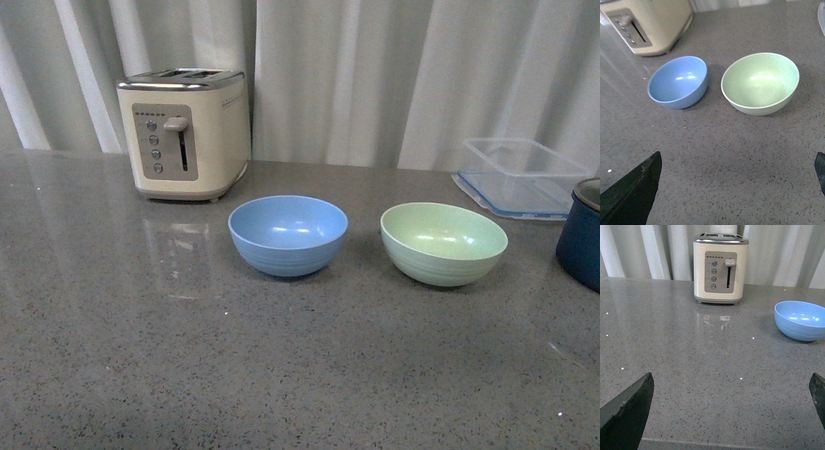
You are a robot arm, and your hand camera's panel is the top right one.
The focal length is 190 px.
Moving straight along its axis, the tool tip reaches the level of the green bowl at pixel (760, 83) after 11.0 inches.
To be in line with the blue bowl at pixel (678, 82), the fingertips should slide 4.0 inches left.
The blue bowl at pixel (678, 82) lies ahead of the gripper tips, along the gripper axis, by 13.4 inches.
The side of the gripper that the green bowl at pixel (760, 83) is on is the right.
